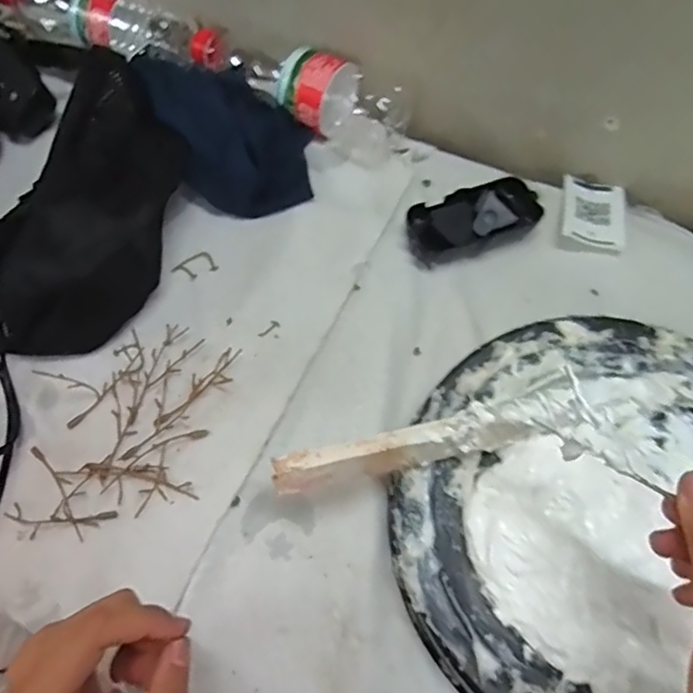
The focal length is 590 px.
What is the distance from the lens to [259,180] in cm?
51.2

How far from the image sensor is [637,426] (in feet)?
1.350

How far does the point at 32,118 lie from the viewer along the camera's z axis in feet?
1.837

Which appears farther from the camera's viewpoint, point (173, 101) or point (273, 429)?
point (173, 101)

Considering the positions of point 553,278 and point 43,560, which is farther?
point 553,278

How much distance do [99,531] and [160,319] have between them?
0.548 ft

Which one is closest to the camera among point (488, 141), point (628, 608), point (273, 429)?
point (628, 608)

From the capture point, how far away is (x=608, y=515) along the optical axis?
0.369m

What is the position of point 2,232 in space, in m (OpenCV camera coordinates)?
(-0.263, -0.087, 0.448)

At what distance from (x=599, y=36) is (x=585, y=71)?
2.6 centimetres

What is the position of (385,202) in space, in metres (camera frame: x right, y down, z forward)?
(0.034, -0.126, 0.524)

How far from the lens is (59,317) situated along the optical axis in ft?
1.461

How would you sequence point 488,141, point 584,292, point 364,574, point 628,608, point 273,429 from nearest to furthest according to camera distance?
point 628,608 → point 364,574 → point 273,429 → point 584,292 → point 488,141

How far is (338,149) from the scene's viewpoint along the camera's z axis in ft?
1.799

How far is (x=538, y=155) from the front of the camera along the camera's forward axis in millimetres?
530

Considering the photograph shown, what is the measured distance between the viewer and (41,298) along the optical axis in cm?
43.1

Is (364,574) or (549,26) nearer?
(364,574)

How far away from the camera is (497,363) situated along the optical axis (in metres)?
0.415

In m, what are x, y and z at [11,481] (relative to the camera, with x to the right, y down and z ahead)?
(-0.247, 0.100, 0.429)

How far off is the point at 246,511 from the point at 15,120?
1.423ft

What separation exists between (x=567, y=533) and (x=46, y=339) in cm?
39.8

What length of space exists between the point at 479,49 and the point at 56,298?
381 millimetres

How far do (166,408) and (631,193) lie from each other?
43.5cm
